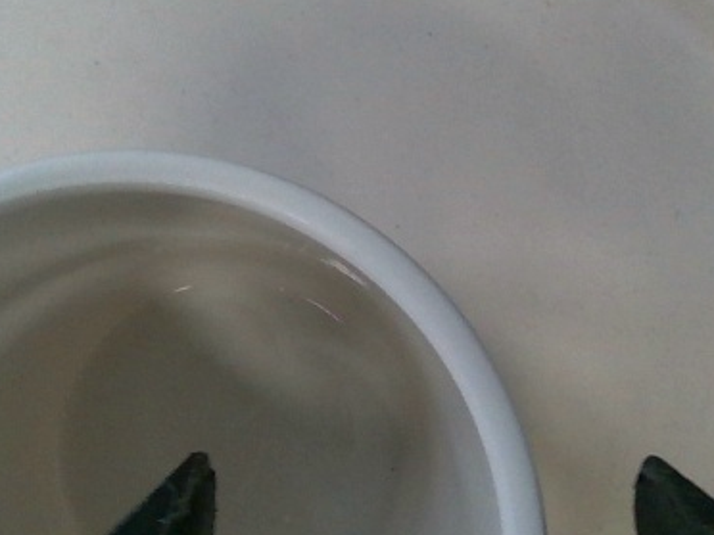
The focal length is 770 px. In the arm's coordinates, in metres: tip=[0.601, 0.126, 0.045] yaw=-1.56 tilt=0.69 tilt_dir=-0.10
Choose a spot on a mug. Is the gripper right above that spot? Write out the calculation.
Mug: pixel (325, 336)
Spot straight below the gripper: (423, 477)
Offset right in the image ≈ -0.010 m
Offset up in the image ≈ 0.026 m
Image right, in the arm's axes = (cos(yaw), sin(yaw)) = (cos(-1.56), sin(-1.56)) = (0.011, -1.000)
Image up, in the arm's axes = (-sin(yaw), cos(yaw)) = (1.000, 0.011)
Move = offset right × image right + offset up × image up = -0.010 × (0.011, -1.000) + 0.026 × (1.000, 0.011) = (0.026, 0.010) m
Goal = tip + move = (0.601, 0.126) + (0.026, 0.010) = (0.627, 0.136) m
Distance to move = √(0.026² + 0.010²) = 0.028 m
Lined up (within 0.02 m)? 0.028 ≥ 0.02, so no
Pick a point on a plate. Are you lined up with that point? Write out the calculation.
Plate: pixel (670, 221)
Spot straight below the gripper: (423, 477)
Offset right in the image ≈ 0.070 m
Offset up in the image ≈ 0.055 m
Image right, in the arm's axes = (cos(yaw), sin(yaw)) = (cos(-1.56), sin(-1.56)) = (0.011, -1.000)
Image up, in the arm's axes = (-sin(yaw), cos(yaw)) = (1.000, 0.011)
Move = offset right × image right + offset up × image up = 0.070 × (0.011, -1.000) + 0.055 × (1.000, 0.011) = (0.056, -0.069) m
Goal = tip + move = (0.601, 0.126) + (0.056, -0.069) = (0.657, 0.057) m
Distance to move = √(0.056² + (-0.069)²) = 0.089 m
Lined up (within 0.02 m)? 0.089 ≥ 0.02, so no
